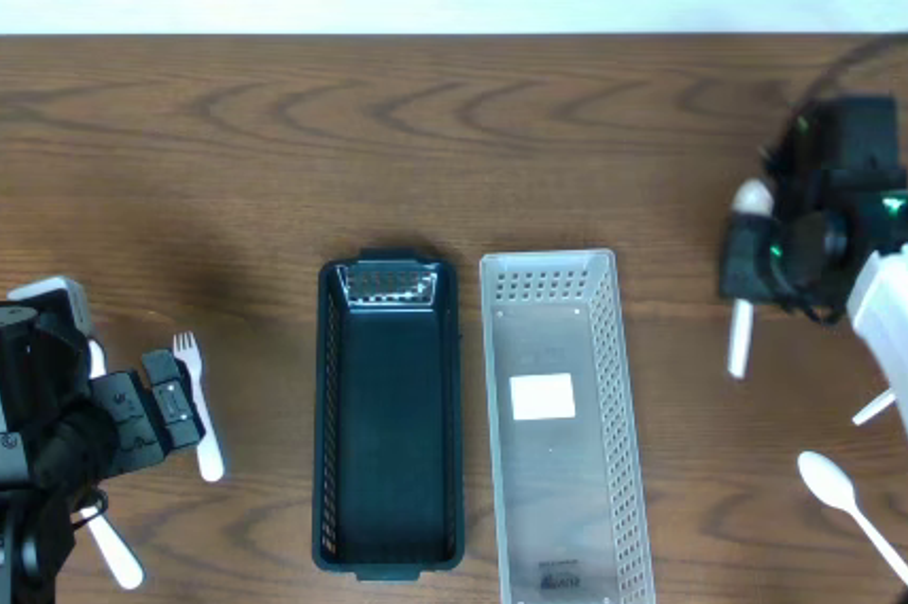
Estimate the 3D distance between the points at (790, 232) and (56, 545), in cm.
52.6
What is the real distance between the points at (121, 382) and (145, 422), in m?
0.03
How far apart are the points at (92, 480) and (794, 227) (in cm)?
49.8
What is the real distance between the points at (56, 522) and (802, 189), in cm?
50.7
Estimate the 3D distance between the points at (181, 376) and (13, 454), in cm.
15.4
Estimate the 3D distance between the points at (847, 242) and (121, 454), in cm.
45.7
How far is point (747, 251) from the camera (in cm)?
73.3
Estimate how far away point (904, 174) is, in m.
0.61
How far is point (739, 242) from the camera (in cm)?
73.3
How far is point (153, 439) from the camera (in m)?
0.61
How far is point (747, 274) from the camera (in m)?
0.73
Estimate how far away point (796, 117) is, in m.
0.65
